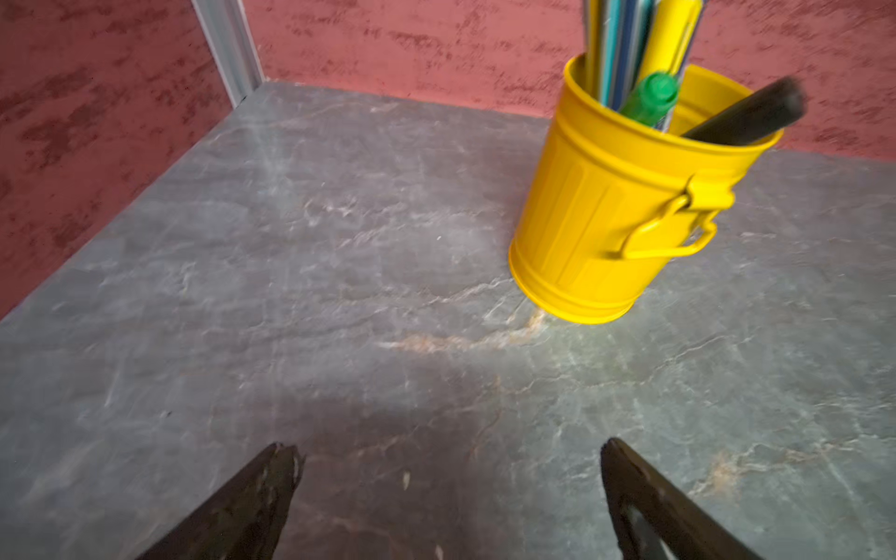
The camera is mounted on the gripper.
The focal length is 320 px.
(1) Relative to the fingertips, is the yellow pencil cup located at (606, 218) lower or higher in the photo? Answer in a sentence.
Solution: The yellow pencil cup located at (606, 218) is higher in the photo.
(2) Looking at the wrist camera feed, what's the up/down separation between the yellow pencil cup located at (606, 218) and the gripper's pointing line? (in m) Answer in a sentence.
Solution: Nudge it 0.05 metres up.
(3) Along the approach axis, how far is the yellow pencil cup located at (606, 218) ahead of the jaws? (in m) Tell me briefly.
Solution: 0.08 metres in the pointing direction.
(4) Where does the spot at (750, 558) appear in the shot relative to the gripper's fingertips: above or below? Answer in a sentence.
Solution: The spot at (750, 558) appears below the gripper's fingertips in the shot.
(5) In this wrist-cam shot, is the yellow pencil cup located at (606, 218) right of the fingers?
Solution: yep
